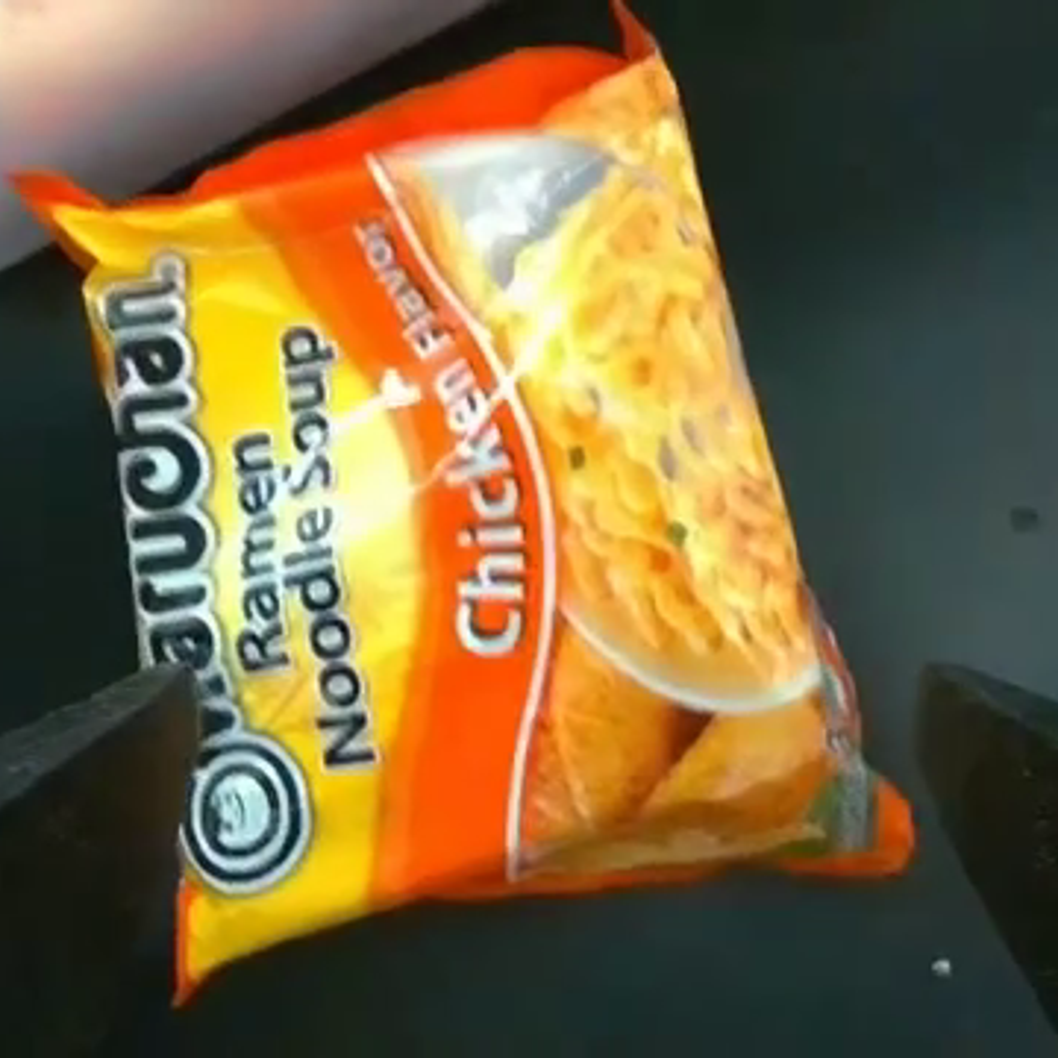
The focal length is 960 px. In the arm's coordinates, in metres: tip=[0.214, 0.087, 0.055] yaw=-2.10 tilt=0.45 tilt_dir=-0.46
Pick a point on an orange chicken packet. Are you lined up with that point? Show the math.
Orange chicken packet: at (468, 483)
Where the gripper would land: (552, 689)
Gap right in the image ≈ -0.012 m
Gap up in the image ≈ 0.031 m
Image right, in the arm's axes = (cos(yaw), sin(yaw)) = (cos(-2.10), sin(-2.10)) = (-0.505, -0.863)
Image up, in the arm's axes = (-sin(yaw), cos(yaw)) = (0.863, -0.505)
Move = gap right × image right + gap up × image up = -0.012 × (-0.505, -0.863) + 0.031 × (0.863, -0.505) = (0.033, -0.005) m
New position = tip + move = (0.214, 0.087) + (0.033, -0.005) = (0.247, 0.082) m
Distance to move = √(0.033² + (-0.005)²) = 0.033 m
Lined up (within 0.02 m)? 0.033 ≥ 0.02, so no
